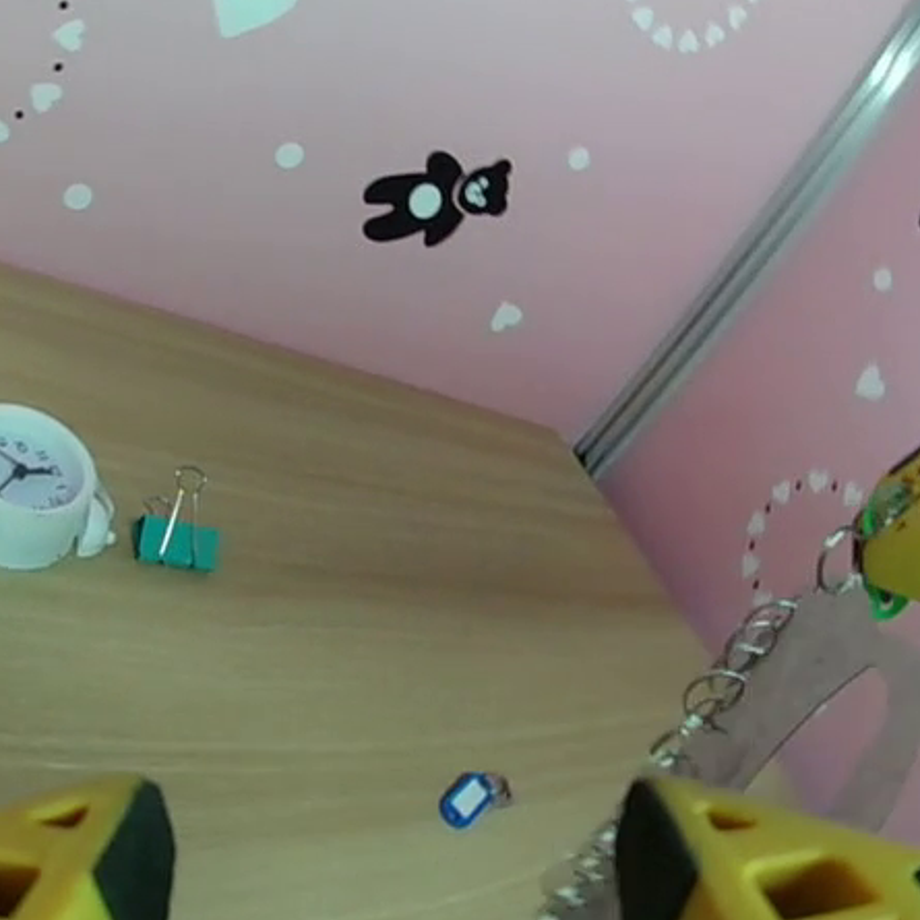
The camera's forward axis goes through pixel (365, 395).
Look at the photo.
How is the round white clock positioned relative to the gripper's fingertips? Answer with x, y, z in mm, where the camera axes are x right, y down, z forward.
-199, 9, 335
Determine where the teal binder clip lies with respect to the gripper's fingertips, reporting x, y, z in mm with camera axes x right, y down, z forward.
-135, 33, 401
